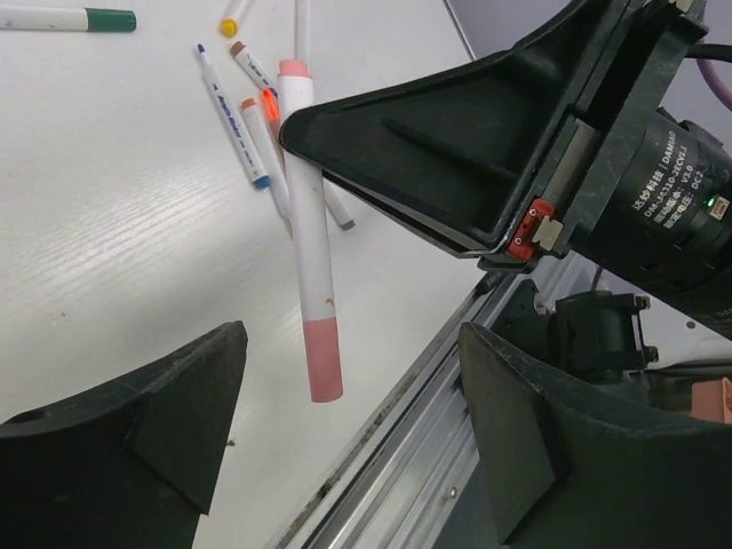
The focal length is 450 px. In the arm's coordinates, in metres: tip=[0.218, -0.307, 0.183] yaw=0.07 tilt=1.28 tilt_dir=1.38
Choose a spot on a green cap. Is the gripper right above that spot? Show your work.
Green cap: pixel (103, 20)
Where the gripper would land: (323, 336)
Offset right in the image: about -0.077 m
Offset up in the image: about 0.211 m
Image right, in the arm's axes = (cos(yaw), sin(yaw)) = (cos(0.07), sin(0.07)) = (0.998, 0.070)
Image up, in the arm's axes = (-sin(yaw), cos(yaw)) = (-0.070, 0.998)
Move = offset right * image right + offset up * image up = -0.077 * (0.998, 0.070) + 0.211 * (-0.070, 0.998) = (-0.092, 0.205) m
Target = tip + move = (0.218, -0.307) + (-0.092, 0.205) = (0.126, -0.102) m
Length of the move = sqrt((-0.092)^2 + 0.205^2) = 0.225 m
Lined up (within 0.02 m)? 0.225 >= 0.02, so no
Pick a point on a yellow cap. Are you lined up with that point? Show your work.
Yellow cap: pixel (227, 28)
Where the gripper would land: (323, 336)
Offset right in the image: about 0.000 m
Offset up in the image: about 0.257 m
Image right, in the arm's axes = (cos(yaw), sin(yaw)) = (cos(0.07), sin(0.07)) = (0.998, 0.070)
Image up, in the arm's axes = (-sin(yaw), cos(yaw)) = (-0.070, 0.998)
Move = offset right * image right + offset up * image up = 0.000 * (0.998, 0.070) + 0.257 * (-0.070, 0.998) = (-0.018, 0.256) m
Target = tip + move = (0.218, -0.307) + (-0.018, 0.256) = (0.200, -0.051) m
Length of the move = sqrt((-0.018)^2 + 0.256^2) = 0.257 m
Lined up (within 0.02 m)? 0.257 >= 0.02, so no
